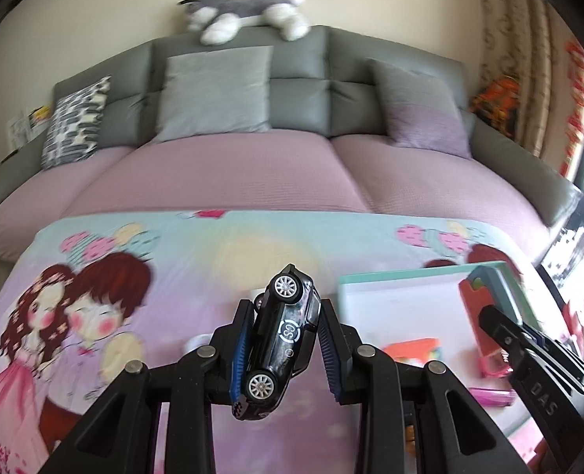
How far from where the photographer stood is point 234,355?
0.253 ft

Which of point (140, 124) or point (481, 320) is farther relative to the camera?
point (140, 124)

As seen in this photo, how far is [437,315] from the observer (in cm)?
24.3

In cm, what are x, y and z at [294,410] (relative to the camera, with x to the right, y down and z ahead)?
(0.4, 15.3, 17.3)

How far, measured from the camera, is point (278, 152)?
1.992 feet

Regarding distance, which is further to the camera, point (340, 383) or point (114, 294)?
point (114, 294)

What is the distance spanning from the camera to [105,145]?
2.536ft

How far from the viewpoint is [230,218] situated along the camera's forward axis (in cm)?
37.8

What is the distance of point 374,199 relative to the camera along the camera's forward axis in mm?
511

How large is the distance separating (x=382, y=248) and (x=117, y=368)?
37.6cm

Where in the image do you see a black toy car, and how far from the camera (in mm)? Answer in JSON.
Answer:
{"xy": [283, 335], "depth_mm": 92}

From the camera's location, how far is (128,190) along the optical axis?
45.9 centimetres

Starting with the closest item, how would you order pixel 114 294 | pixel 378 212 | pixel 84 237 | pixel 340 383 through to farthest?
pixel 340 383, pixel 114 294, pixel 84 237, pixel 378 212

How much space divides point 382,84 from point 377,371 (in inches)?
38.10

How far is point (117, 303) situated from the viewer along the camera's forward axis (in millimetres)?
233

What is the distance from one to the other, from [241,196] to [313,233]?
17.2 cm

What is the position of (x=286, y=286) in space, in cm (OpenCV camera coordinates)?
(-0.2, 2.1, 10.3)

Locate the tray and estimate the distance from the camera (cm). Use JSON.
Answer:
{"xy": [421, 285], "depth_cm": 27.5}

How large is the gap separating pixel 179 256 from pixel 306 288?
25.3 cm
